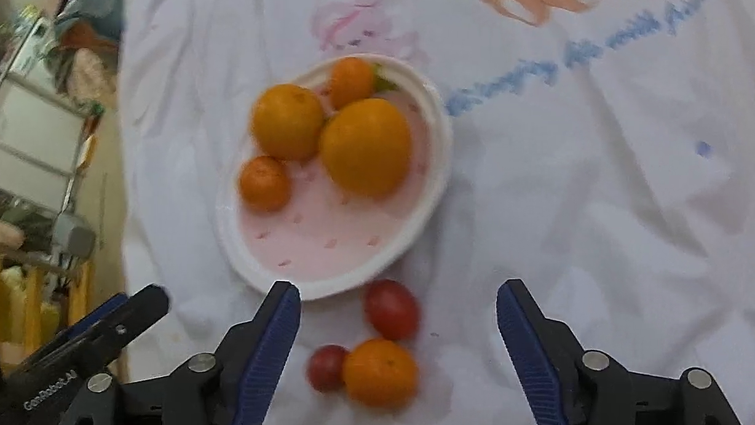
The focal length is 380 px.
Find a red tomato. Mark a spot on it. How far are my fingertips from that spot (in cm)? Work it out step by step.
Where the fingertips would meet: at (402, 295), depth ≈ 12.9 cm
Red tomato: at (390, 307), depth ≈ 21.3 cm
Ahead = object depth − fingertip depth = 21.3 − 12.9 = 8.4 cm
Right of the fingertips ≈ -0.6 cm
Down from the fingertips ≈ 3.1 cm
Total distance = √(ahead² + right² + down²) = √(8.4² + (-0.6)² + 3.1²) = 9.0 cm
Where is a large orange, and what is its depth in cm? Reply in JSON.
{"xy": [380, 371], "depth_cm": 18.9}
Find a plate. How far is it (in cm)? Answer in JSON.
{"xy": [329, 241], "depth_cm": 26.8}
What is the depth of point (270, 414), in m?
0.223
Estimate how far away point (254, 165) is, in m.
0.280
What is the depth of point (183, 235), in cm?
31.0
